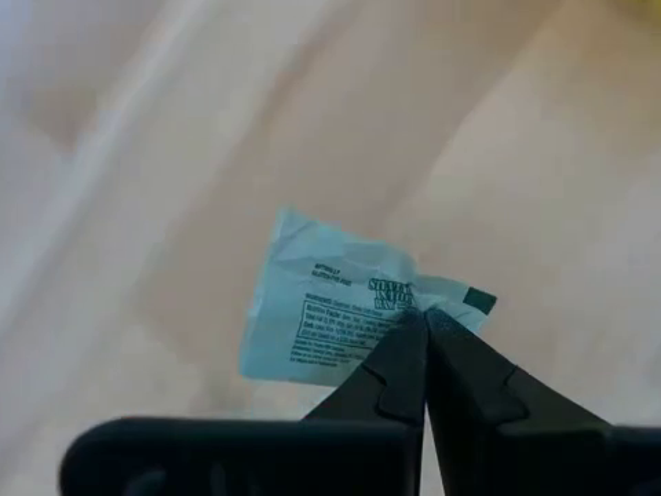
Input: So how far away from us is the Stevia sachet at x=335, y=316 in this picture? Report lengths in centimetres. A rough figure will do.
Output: Roughly 11 cm.
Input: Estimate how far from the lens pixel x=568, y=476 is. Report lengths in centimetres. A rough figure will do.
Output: Somewhere near 4 cm.
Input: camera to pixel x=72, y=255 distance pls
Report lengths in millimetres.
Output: 147 mm, roughly.
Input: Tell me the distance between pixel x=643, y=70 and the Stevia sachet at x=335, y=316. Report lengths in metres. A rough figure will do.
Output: Somewhere around 0.11 m.
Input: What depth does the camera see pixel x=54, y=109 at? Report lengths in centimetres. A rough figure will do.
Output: 15 cm.
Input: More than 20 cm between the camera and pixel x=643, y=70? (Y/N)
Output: N
